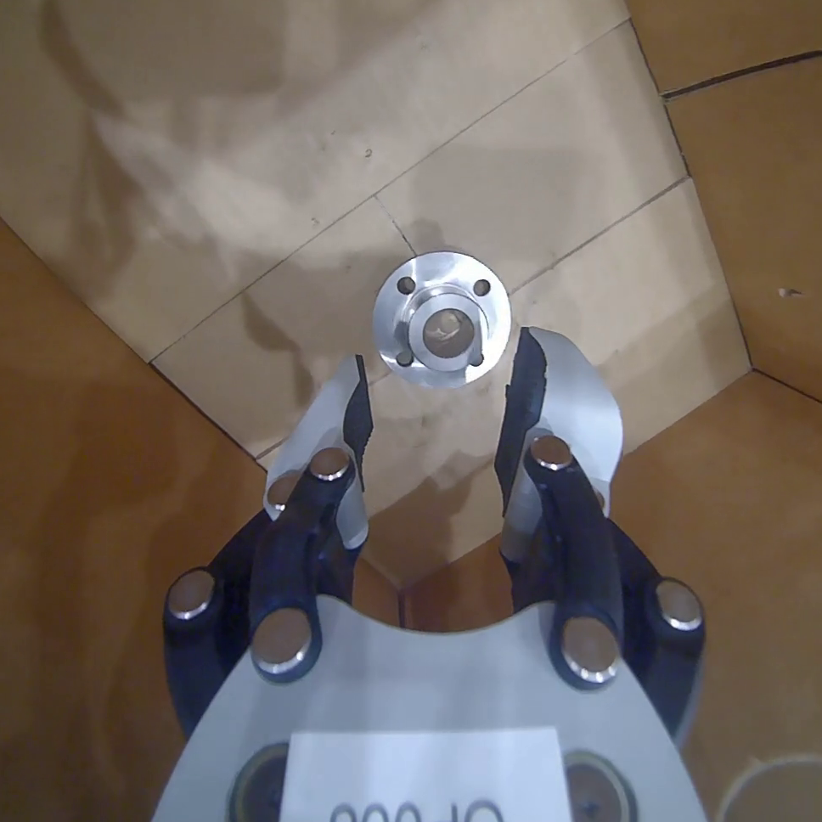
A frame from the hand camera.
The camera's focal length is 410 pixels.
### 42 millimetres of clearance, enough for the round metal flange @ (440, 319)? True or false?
false

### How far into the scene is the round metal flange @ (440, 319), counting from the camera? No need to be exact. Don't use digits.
one hundred seventy-three millimetres

